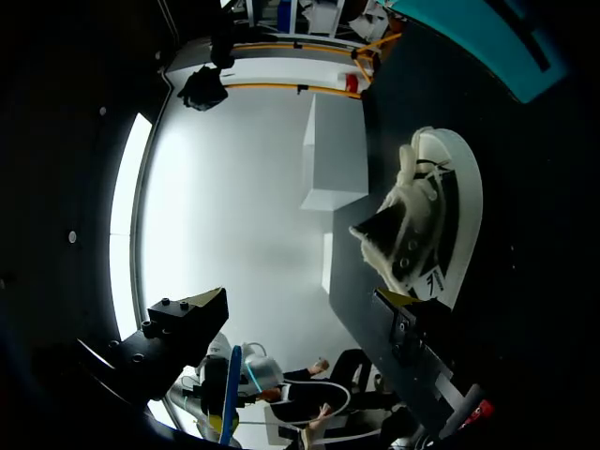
Query: How much distance lies between the spot at 428,110 and the spot at 421,114, point to point in m?
Result: 0.02 metres
Query: Need the farther of the spot at 421,114 and the spot at 222,180 from the camera.
Result: The spot at 222,180
Query: Camera distance of the spot at 377,374 in m?
Result: 1.42 metres
Query: What distance separates the spot at 464,192 from the camera in m?
Result: 0.14 metres
